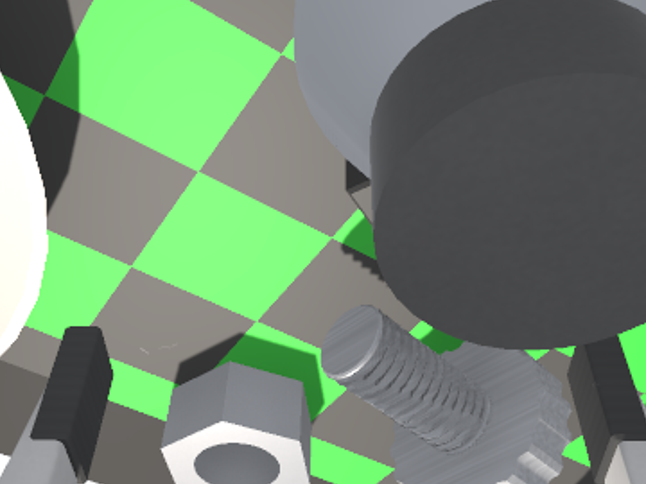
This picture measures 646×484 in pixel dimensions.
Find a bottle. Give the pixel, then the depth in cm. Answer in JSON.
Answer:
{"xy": [517, 61], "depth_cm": 6.1}

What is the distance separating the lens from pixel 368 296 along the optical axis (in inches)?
8.55

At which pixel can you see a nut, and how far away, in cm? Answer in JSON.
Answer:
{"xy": [246, 418], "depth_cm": 22.4}

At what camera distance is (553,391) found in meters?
0.203

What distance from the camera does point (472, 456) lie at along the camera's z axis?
0.203 m

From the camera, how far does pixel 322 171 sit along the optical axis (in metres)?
0.190

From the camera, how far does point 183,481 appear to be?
24.1 cm

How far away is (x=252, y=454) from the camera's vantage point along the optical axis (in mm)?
252

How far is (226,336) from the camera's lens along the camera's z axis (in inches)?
9.00

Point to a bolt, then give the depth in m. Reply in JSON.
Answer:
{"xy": [458, 418], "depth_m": 0.200}
